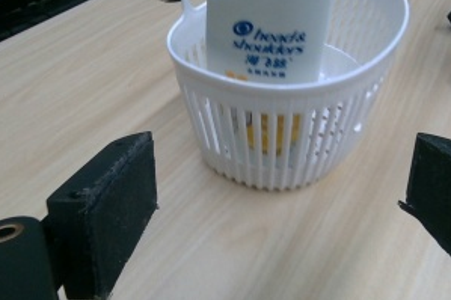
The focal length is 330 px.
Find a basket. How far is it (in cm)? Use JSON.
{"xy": [288, 128], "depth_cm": 17.2}
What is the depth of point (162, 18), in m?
0.385
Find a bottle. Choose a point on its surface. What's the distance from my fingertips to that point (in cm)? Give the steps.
Where the fingertips would meet: pixel (281, 150), depth ≈ 11.4 cm
Bottle: pixel (273, 15), depth ≈ 13.8 cm
Forward = object depth - fingertip depth = 13.8 - 11.4 = 2.4 cm
Right of the fingertips ≈ -0.1 cm
Down from the fingertips ≈ -5.5 cm
Straight-line distance = sqrt(forward^2 + right^2 + down^2) = sqrt(2.4^2 + (-0.1)^2 + (-5.5)^2) = 6.0 cm
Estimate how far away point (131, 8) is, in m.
0.404
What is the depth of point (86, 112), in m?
0.284
